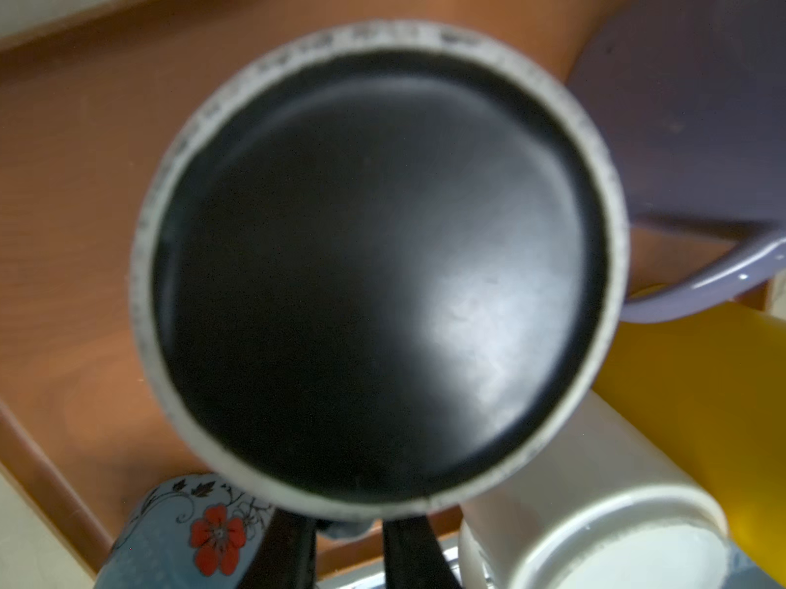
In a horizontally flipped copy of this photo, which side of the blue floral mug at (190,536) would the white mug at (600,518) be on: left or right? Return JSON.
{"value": "left"}
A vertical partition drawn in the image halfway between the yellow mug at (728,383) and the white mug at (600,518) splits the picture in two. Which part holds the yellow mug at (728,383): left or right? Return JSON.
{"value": "right"}
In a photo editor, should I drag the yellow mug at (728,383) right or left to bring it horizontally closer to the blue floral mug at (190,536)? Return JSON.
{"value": "left"}
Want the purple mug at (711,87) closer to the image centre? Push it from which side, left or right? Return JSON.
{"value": "right"}
